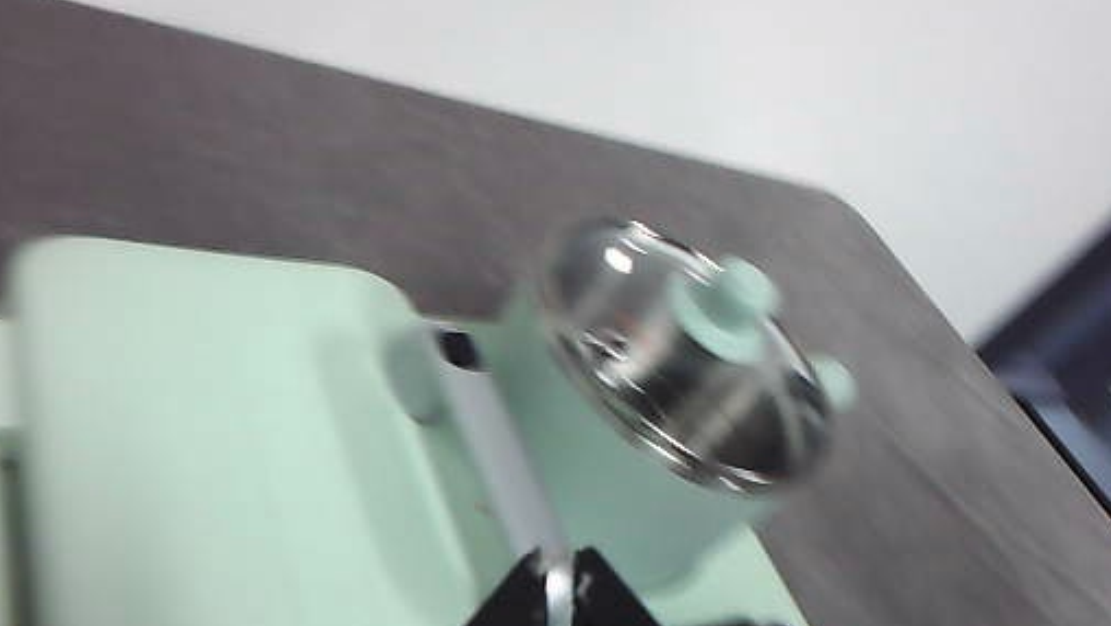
what length is the lid
Report lengths in cm. A rough figure will do.
15 centimeters
Find the distance between the lid and the camera. Report lengths in cm. A rough figure will do.
43 centimeters
